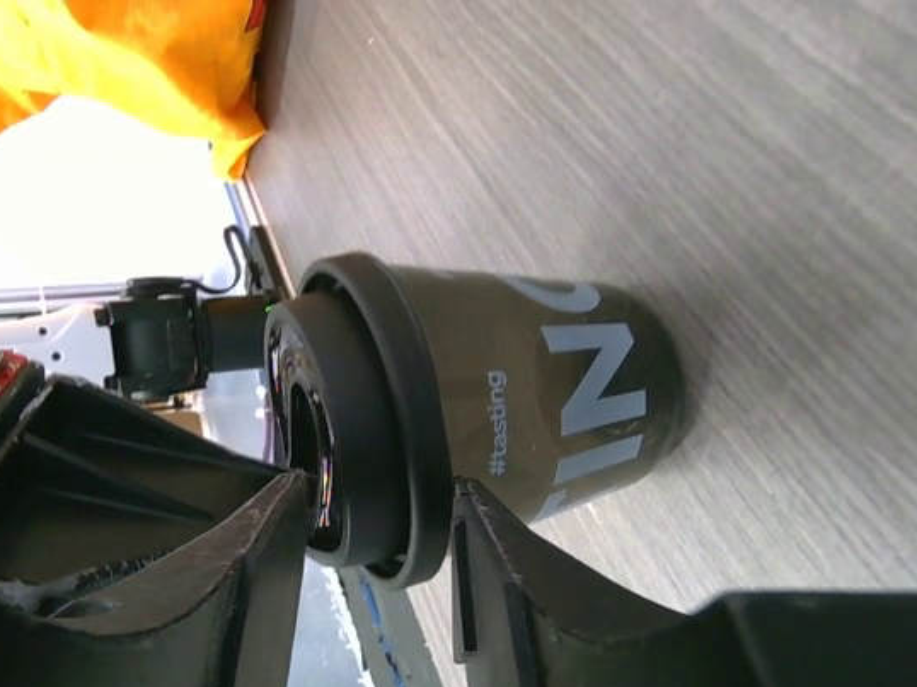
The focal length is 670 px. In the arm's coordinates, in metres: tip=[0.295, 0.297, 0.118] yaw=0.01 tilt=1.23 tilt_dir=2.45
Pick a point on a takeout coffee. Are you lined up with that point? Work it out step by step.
Takeout coffee: at (573, 401)
Where the gripper would land if lowered vertically: (558, 461)
Offset right in the picture: about 0.003 m
Offset up in the picture: about 0.017 m
Picture right, in the arm's axes = (cos(yaw), sin(yaw)) = (cos(0.01), sin(0.01)) = (1.000, 0.010)
Picture up, in the arm's axes = (-sin(yaw), cos(yaw)) = (-0.010, 1.000)
Move = offset right * picture right + offset up * picture up = 0.003 * (1.000, 0.010) + 0.017 * (-0.010, 1.000) = (0.003, 0.017) m
Target = tip + move = (0.295, 0.297) + (0.003, 0.017) = (0.298, 0.314) m
Length of the move = sqrt(0.003^2 + 0.017^2) = 0.017 m
Lined up (within 0.02 m)? 0.017 < 0.02, so yes
